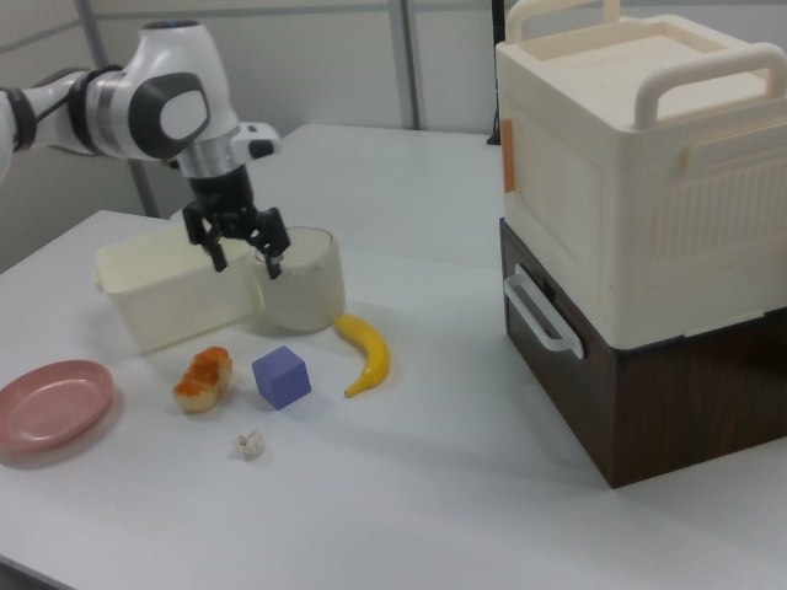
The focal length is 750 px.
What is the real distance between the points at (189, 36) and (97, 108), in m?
0.132
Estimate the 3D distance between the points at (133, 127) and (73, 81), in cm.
11.0
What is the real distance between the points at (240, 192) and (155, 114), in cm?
18.2
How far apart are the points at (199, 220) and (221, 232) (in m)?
0.040
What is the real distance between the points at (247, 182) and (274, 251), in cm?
9.6
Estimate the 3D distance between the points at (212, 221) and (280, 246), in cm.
10.2
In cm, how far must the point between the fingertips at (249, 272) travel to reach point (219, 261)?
4.7
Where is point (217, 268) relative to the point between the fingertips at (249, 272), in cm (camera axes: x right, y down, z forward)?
-4.7, -0.5, 0.6
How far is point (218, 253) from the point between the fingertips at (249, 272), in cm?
5.1
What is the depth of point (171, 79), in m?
0.818
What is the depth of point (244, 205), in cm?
96.7
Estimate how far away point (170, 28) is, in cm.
83.0
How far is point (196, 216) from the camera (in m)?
1.023
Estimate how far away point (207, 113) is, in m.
0.856
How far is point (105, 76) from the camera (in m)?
0.823
